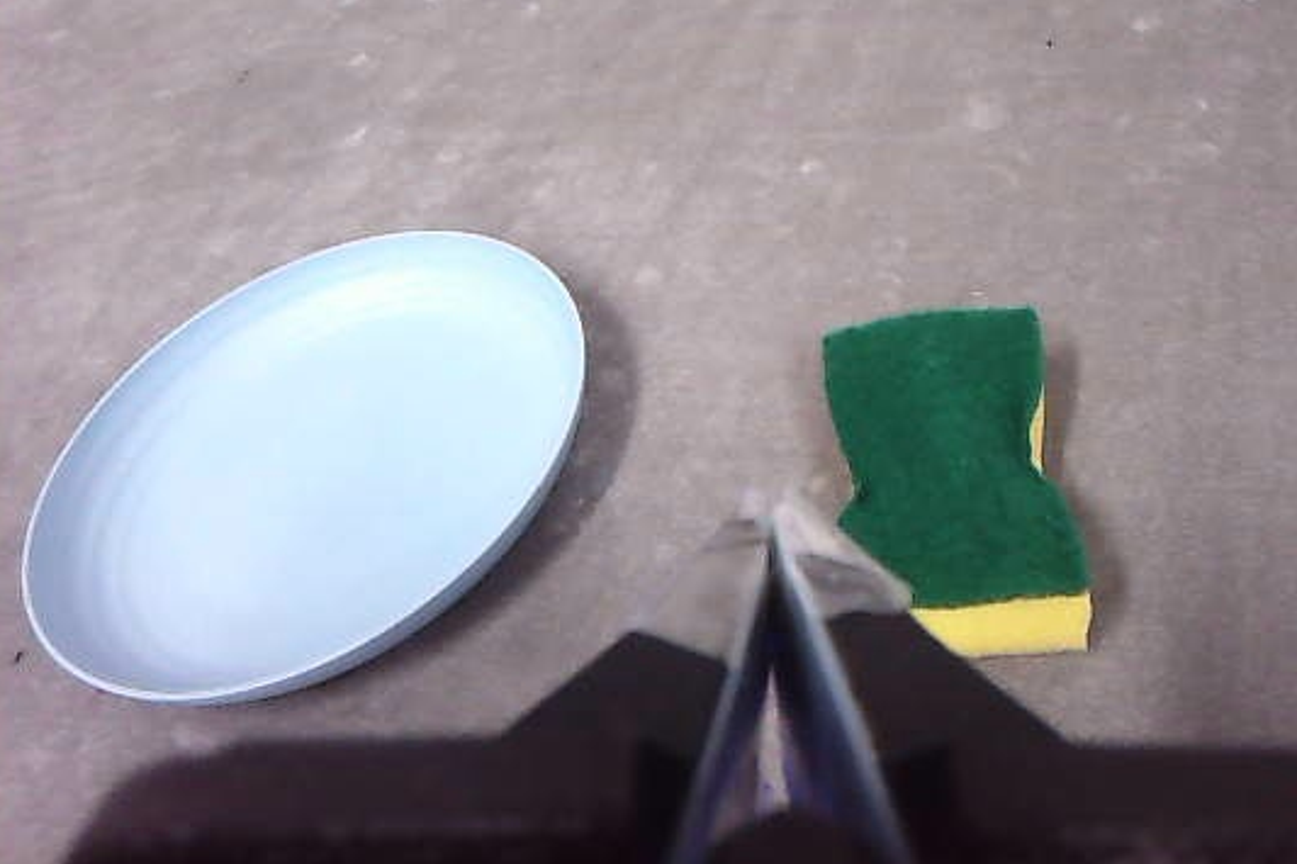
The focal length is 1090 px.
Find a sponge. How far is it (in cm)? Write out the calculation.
Position in the image: (955, 470)
Endpoints: (917, 313), (986, 654)
Span in the image = sqrt((986 - 917)^2 + (654 - 313)^2) = 348 px
Physical span ≈ 10.3 cm
Distance = focal length * physical span / span in the image = 1090 * 10.3 / 348 = 32.3 cm
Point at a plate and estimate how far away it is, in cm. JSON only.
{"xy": [305, 453], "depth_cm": 40.6}
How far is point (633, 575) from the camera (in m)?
0.344
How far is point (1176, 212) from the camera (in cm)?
39.5
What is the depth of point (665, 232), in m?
0.458
